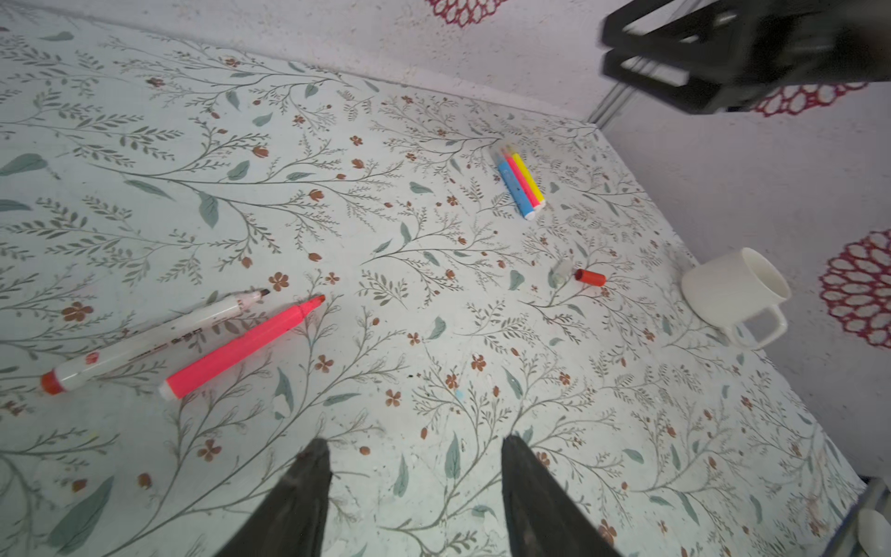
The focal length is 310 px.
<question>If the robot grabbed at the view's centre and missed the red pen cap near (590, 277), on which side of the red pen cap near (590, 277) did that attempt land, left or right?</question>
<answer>left</answer>
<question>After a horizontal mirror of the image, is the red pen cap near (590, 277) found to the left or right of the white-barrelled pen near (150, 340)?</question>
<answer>left</answer>
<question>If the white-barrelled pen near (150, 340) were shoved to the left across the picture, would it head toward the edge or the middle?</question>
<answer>the edge</answer>
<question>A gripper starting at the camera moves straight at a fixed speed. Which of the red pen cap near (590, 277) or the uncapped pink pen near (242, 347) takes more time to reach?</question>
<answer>the red pen cap</answer>
